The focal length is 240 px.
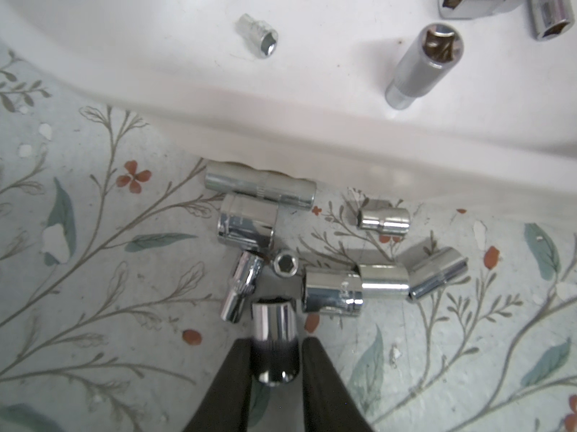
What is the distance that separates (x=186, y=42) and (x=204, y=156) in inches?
2.07

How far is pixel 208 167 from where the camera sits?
102mm

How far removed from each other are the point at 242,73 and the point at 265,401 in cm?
11.5

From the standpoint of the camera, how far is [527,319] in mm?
104

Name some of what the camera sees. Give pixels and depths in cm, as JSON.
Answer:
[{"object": "worktop", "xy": [66, 329], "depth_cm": 9.5}]

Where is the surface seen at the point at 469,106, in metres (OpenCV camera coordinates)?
(0.079, -0.045, 0.107)

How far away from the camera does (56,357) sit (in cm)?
9.3

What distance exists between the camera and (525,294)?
0.105 metres

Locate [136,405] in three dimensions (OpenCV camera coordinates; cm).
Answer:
(-5.8, 6.8, 9.2)

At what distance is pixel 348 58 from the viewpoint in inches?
4.25

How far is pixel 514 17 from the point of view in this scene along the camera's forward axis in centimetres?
11.2

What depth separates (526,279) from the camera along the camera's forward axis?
106 millimetres

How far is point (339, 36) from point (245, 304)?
0.386ft

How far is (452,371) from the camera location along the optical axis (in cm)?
10.0

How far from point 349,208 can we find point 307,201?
2.0 cm
